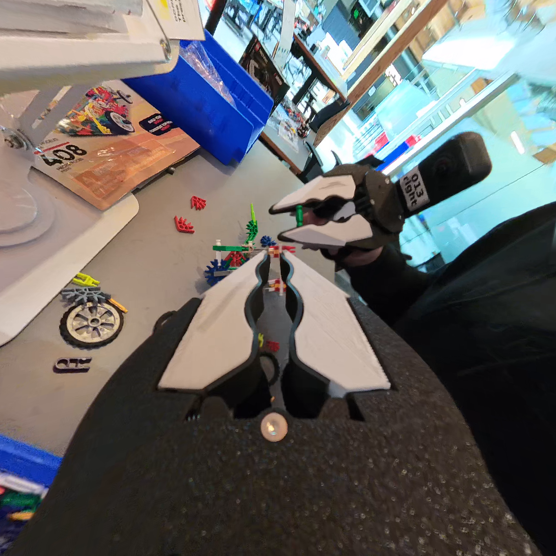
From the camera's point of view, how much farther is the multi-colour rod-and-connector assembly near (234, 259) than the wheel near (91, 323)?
102 mm
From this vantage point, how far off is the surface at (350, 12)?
4504 mm
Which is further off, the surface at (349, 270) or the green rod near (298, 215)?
the surface at (349, 270)
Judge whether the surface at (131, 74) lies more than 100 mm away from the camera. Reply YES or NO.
YES
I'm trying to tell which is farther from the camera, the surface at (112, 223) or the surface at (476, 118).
the surface at (476, 118)
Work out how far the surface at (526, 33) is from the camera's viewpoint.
2926 mm
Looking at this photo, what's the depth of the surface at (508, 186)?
2293 mm
